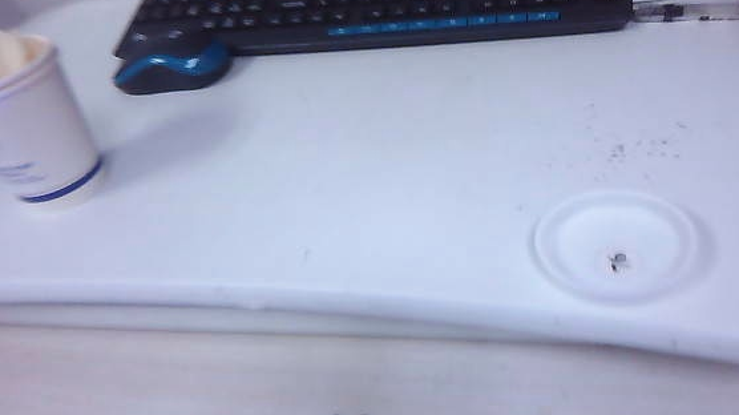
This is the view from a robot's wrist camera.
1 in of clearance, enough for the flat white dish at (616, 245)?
No.

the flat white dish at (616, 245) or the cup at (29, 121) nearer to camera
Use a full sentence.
Between the flat white dish at (616, 245) and the cup at (29, 121), the lens is nearest to the flat white dish.

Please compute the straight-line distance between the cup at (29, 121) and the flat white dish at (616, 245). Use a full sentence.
distance from the cup at (29, 121) to the flat white dish at (616, 245) is roughly 320 mm

